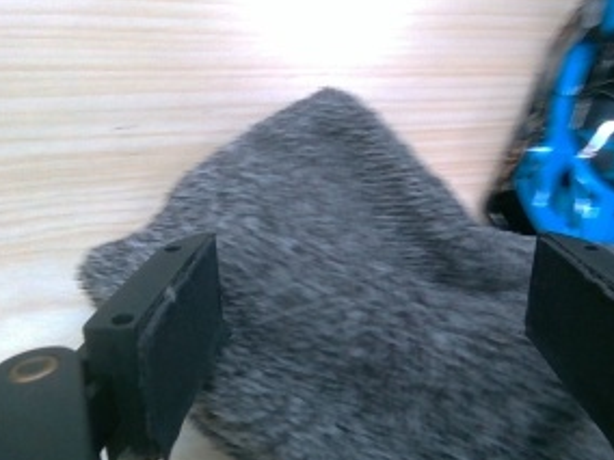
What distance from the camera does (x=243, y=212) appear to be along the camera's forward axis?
13.1 cm

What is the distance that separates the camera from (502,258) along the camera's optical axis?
0.13 meters

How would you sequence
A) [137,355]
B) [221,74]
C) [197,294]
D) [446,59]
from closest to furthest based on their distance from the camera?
[137,355] < [197,294] < [221,74] < [446,59]

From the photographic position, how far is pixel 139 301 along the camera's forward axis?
0.234 feet

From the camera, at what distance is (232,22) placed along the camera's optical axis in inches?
7.48

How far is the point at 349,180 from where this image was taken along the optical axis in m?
0.15

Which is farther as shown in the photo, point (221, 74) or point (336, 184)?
point (221, 74)

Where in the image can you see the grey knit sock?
(346, 404)

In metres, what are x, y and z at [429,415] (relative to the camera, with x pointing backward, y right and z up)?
(-0.105, 0.028, -0.042)

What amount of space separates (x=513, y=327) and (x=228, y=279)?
2.85 inches

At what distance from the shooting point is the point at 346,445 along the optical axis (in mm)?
100

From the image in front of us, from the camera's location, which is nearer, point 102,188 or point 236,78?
point 102,188

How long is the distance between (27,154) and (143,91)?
4.3cm

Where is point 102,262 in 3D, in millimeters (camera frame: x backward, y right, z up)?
(-118, -50, -8)

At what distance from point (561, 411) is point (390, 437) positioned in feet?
0.12

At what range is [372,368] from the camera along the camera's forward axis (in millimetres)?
110

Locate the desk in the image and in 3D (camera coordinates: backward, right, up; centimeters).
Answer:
(1, 104), at (-15.8, -10.0, 4.1)

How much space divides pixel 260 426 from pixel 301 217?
0.06 meters

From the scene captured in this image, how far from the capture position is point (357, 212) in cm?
14.5
